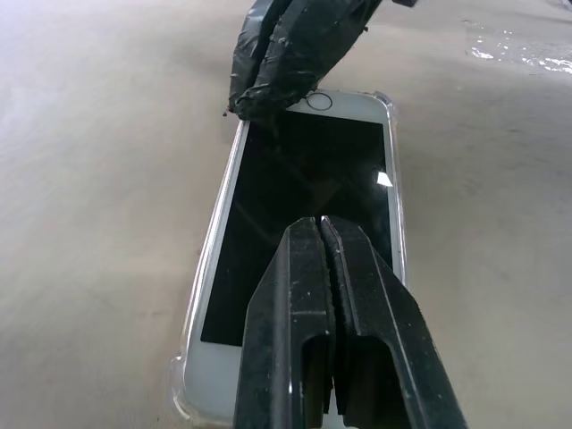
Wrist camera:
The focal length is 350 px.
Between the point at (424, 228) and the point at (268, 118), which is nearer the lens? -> The point at (424, 228).
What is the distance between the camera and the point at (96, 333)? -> About 8.3 cm from the camera.
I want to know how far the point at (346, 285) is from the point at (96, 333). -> Around 6.1 cm.
